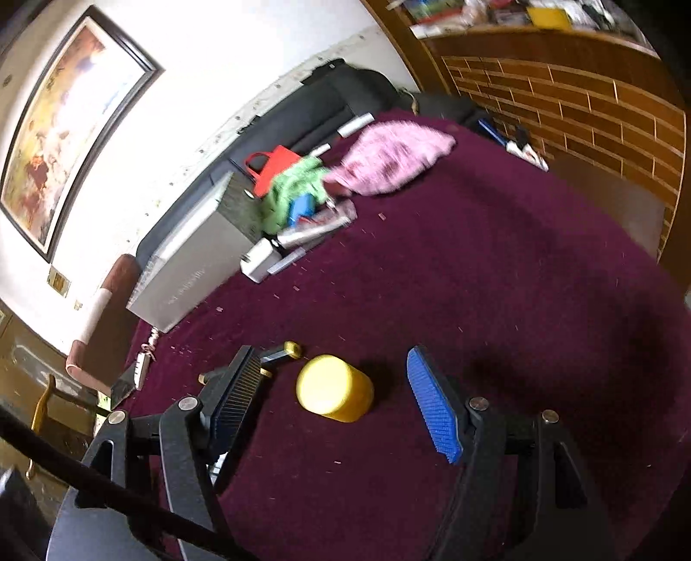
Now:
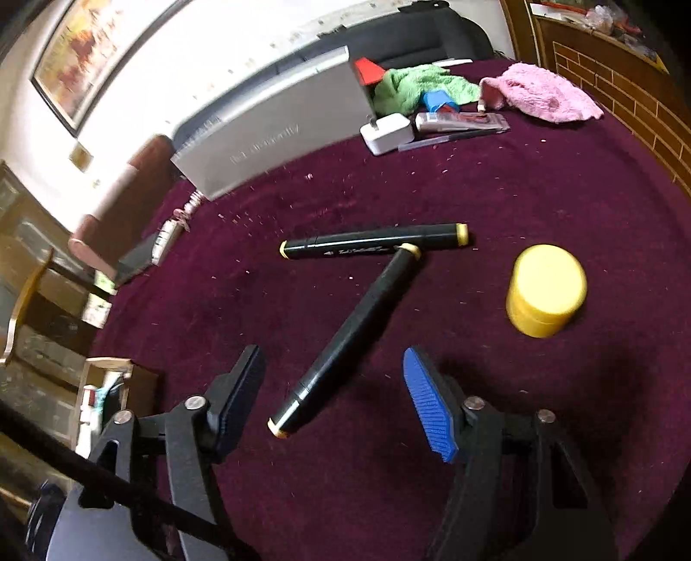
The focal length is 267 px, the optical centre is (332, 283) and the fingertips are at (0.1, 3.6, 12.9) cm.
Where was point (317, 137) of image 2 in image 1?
[221, 271]
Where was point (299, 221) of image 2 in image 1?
[214, 351]
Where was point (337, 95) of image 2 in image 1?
[220, 238]
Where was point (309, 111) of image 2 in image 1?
[207, 255]
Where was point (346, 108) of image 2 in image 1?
[230, 246]
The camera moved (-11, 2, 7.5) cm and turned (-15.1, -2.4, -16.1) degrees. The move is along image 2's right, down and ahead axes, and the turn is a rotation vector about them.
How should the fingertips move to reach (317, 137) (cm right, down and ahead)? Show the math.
In image 1: (221, 271)
Lens distortion: too large to triangulate
Estimated depth ≈ 28.6 cm
Right of the camera ≈ -1.8 cm
Down from the camera ≈ -17.6 cm
From the fingertips = (right, down, depth) - fingertips = (-1.8, -17.6, 28.6) - (0.1, 3.6, 12.9) = (-1.9, -21.2, 15.7) cm
Would the fingertips close on that exact spot? no
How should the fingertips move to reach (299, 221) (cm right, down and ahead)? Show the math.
In image 1: (214, 351)
Lens distortion: too large to triangulate
Estimated depth ≈ 24.2 cm
Right of the camera = (x - centre x) * depth / focal length = (299 - 332) * 24.2 / 267 = -3.0 cm
Down from the camera = (y - centre y) * depth / focal length = (221 - 283) * 24.2 / 267 = -5.6 cm
From the fingertips = (right, down, depth) - fingertips = (-3.0, -5.6, 24.2) - (0.1, 3.6, 12.9) = (-3.1, -9.2, 11.3) cm
Would the fingertips close on that exact spot? no
